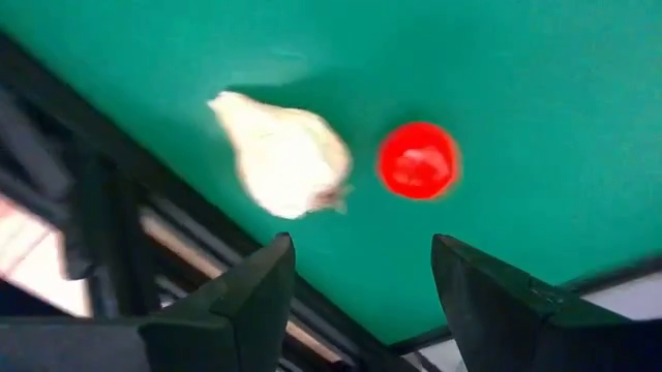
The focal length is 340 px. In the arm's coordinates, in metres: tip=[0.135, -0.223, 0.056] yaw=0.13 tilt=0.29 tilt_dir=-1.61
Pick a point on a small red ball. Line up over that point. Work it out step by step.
Small red ball: at (416, 160)
Spot straight below the gripper: (362, 151)
Error right in the picture ≈ 0.021 m
Error up in the picture ≈ 0.010 m (as if seen from straight overhead; perspective puts the point's pixel below the landing spot)
Picture right, in the arm's axes = (cos(yaw), sin(yaw)) = (cos(0.13), sin(0.13)) = (0.992, 0.130)
Picture up, in the arm's axes = (-sin(yaw), cos(yaw)) = (-0.130, 0.992)
Move = error right · picture right + error up · picture up = 0.021 · (0.992, 0.130) + 0.010 · (-0.130, 0.992) = (0.020, 0.013) m
Target = tip + move = (0.135, -0.223) + (0.020, 0.013) = (0.155, -0.210) m
Distance to move = √(0.020² + 0.013²) = 0.024 m
Lined up already (within 0.02 m)? 0.024 ≥ 0.02, so no
